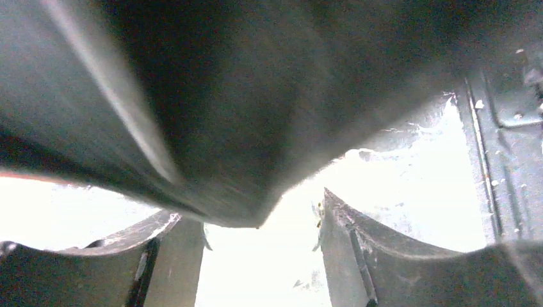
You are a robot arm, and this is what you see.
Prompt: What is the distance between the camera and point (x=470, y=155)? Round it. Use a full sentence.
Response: The picture puts point (x=470, y=155) at a depth of 25 cm.

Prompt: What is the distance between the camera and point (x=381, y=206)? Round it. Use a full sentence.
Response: The picture puts point (x=381, y=206) at a depth of 27 cm.

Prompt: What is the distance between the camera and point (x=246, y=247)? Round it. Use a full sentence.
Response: The picture puts point (x=246, y=247) at a depth of 33 cm.

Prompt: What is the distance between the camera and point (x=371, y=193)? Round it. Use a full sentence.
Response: The picture puts point (x=371, y=193) at a depth of 28 cm.

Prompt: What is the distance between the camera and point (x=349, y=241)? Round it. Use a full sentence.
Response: The picture puts point (x=349, y=241) at a depth of 8 cm.

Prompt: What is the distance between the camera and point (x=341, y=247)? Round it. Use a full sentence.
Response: The picture puts point (x=341, y=247) at a depth of 9 cm.

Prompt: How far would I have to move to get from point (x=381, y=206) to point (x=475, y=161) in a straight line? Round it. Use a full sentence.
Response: From point (x=381, y=206) to point (x=475, y=161) it is 9 cm.

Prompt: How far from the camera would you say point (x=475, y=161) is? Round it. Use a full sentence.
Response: Point (x=475, y=161) appears at a camera distance of 25 cm.

